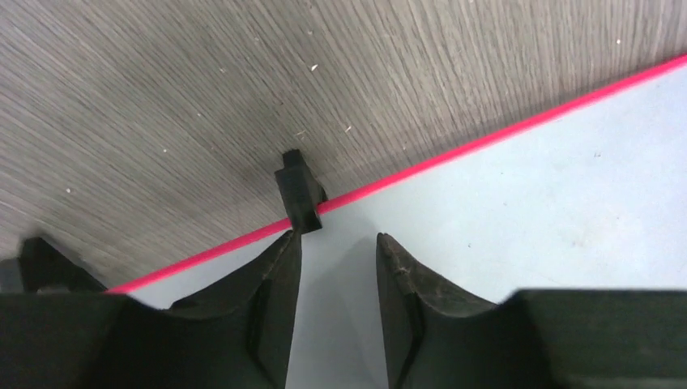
[INFO] the red strip located at x=616, y=88 separation from fingertips: 6 in.
[INFO] the black clip located at x=301, y=190 horizontal side vs hand: Left.
[INFO] tool tip to the black clip located at x=301, y=190 along axis: 1 in.
